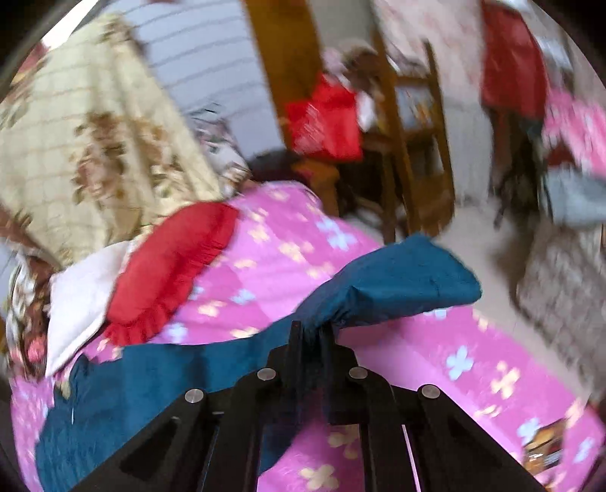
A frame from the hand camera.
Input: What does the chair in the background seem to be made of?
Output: It seems to be made of brown wood.
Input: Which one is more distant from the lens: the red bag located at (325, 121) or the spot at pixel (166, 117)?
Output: The red bag located at (325, 121)
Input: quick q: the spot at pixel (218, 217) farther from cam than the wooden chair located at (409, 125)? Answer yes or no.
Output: No
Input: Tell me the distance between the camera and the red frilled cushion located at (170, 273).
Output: Around 0.414 metres
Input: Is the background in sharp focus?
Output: No, the background looks soft and blurry.
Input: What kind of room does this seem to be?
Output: a cluttered bedroom
